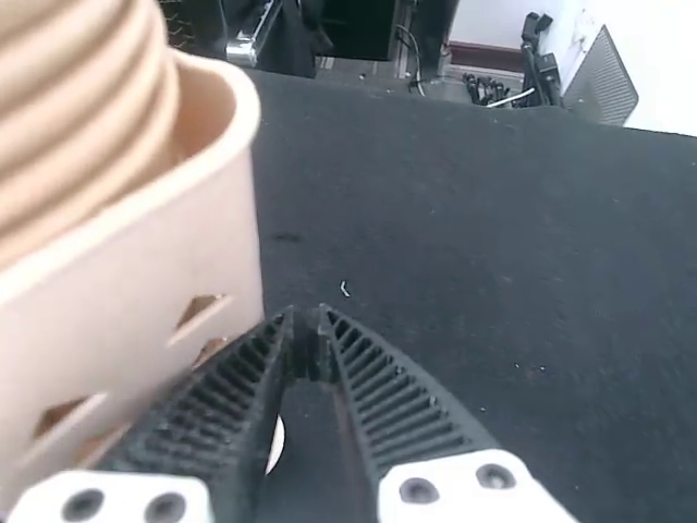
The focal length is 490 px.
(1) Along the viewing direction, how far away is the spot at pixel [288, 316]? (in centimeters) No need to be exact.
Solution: 13 centimeters.
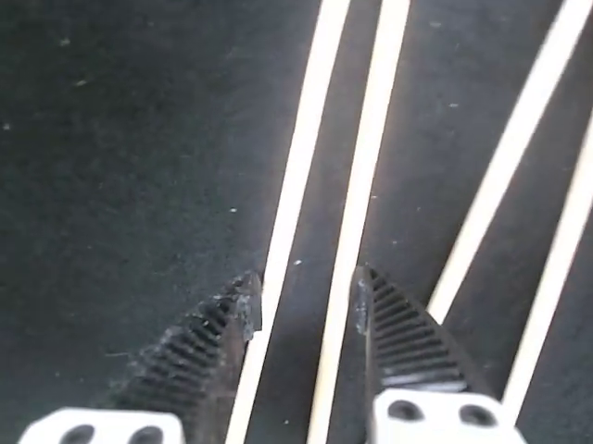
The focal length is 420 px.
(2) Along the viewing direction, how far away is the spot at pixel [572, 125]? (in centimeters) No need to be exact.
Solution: 12 centimeters.
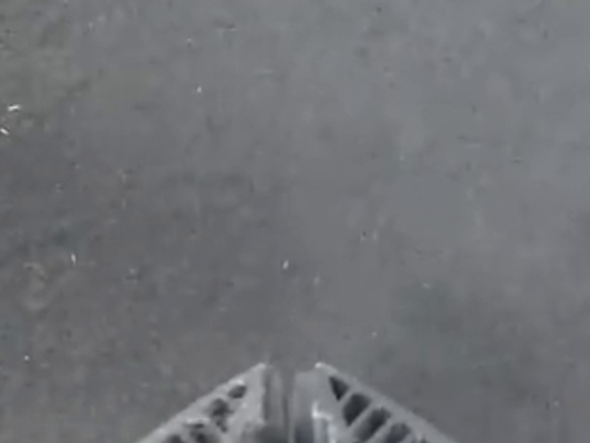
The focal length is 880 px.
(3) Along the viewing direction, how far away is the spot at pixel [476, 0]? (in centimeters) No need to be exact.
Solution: 19 centimeters.
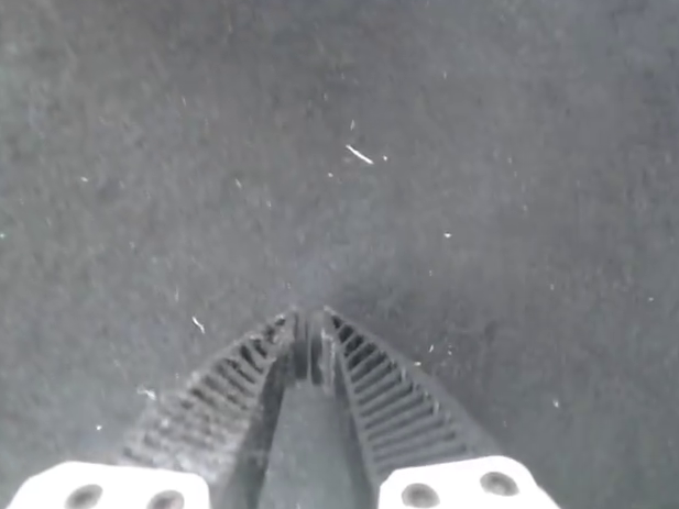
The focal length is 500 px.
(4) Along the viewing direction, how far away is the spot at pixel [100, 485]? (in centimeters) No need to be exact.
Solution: 7 centimeters.
